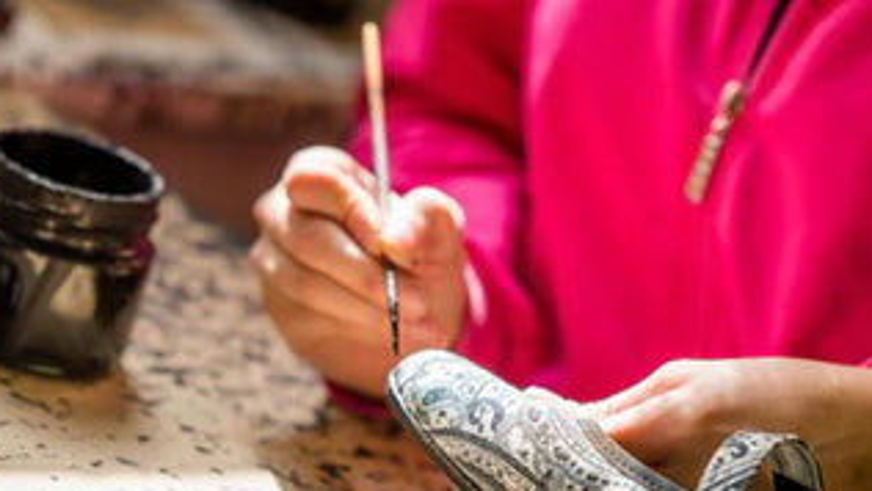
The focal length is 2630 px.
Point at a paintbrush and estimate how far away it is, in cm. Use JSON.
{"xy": [382, 164], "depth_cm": 107.0}
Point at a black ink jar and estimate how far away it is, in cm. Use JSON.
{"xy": [53, 249], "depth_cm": 102.3}
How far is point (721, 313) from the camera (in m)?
1.125
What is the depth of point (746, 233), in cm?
110.7
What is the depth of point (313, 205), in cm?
106.4
